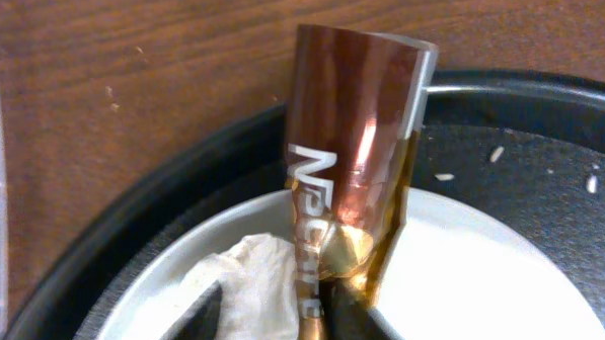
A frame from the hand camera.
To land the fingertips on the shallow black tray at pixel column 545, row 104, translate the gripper 93 millimetres to the right, 46 millimetres up and 44 millimetres forward.
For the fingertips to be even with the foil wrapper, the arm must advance 11 millimetres.
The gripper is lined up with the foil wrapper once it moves 20 millimetres to the right and 61 millimetres up.
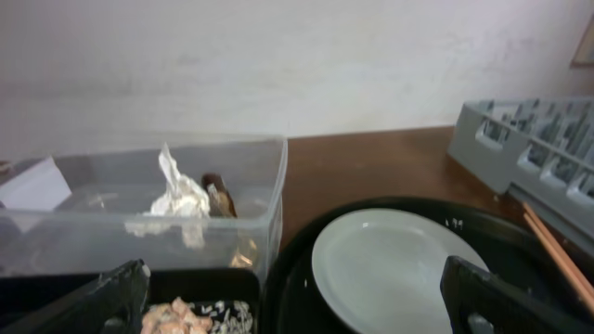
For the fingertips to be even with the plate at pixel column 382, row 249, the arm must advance 215 millimetres.
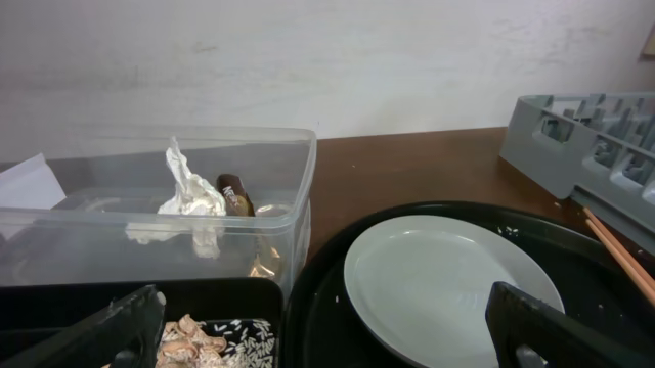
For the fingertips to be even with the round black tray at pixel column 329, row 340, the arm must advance 115 millimetres.
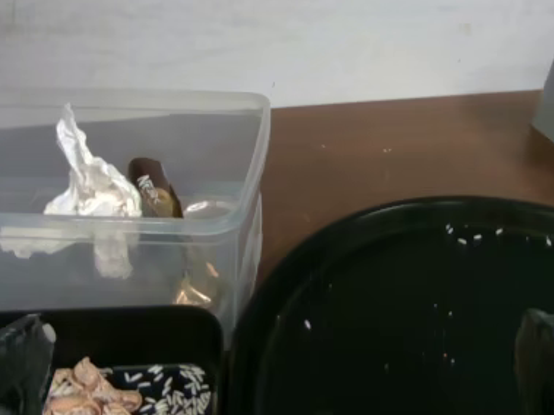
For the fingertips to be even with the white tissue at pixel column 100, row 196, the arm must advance 235 millimetres.
